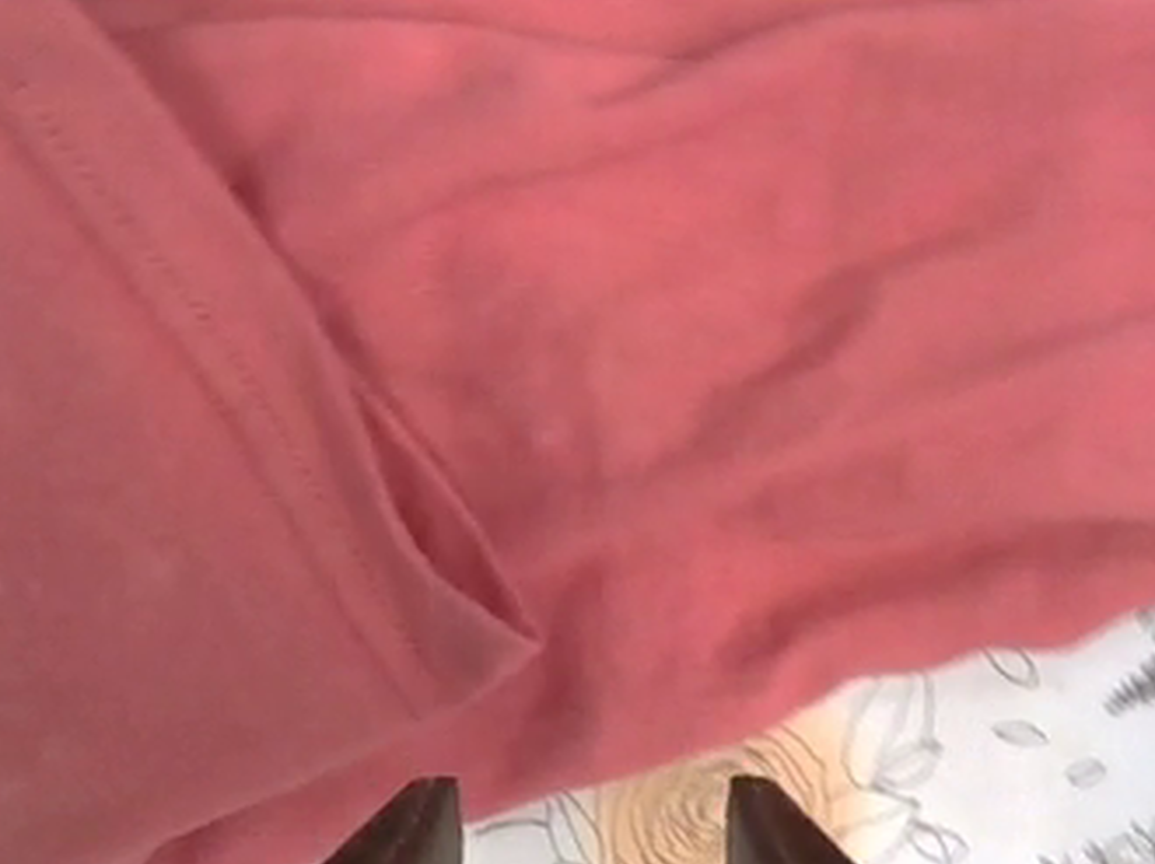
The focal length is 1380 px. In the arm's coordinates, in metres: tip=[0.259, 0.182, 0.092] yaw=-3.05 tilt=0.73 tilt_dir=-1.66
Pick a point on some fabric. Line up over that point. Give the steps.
Fabric: at (498, 285)
Spot straight below the gripper: (524, 689)
Offset right in the image ≈ -0.004 m
Offset up in the image ≈ 0.062 m
Image right, in the arm's axes = (cos(yaw), sin(yaw)) = (cos(-3.05), sin(-3.05)) = (-0.996, -0.091)
Image up, in the arm's axes = (-sin(yaw), cos(yaw)) = (0.091, -0.996)
Move = offset right · image right + offset up · image up = -0.004 · (-0.996, -0.091) + 0.062 · (0.091, -0.996) = (0.010, -0.061) m
New position = tip + move = (0.259, 0.182) + (0.010, -0.061) = (0.269, 0.121) m
Distance to move = √(0.010² + (-0.061)²) = 0.062 m
Lined up to begin with (within 0.02 m)? 0.062 ≥ 0.02, so no
